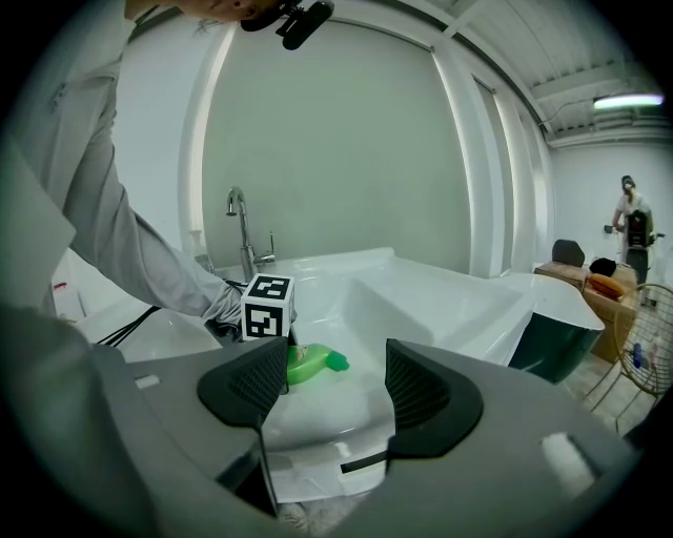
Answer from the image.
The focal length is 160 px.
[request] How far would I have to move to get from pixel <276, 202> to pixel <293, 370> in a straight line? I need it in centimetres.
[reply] 57.3 cm
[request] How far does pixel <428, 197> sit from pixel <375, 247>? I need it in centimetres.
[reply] 41.5 cm
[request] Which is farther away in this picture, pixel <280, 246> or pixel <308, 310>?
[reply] pixel <280, 246>
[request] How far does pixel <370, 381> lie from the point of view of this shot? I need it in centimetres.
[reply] 25.1 cm
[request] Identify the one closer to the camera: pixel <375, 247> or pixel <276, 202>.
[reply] pixel <276, 202>
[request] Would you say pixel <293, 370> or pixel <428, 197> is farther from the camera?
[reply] pixel <428, 197>
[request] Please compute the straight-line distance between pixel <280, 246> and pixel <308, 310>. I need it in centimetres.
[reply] 31.1 cm
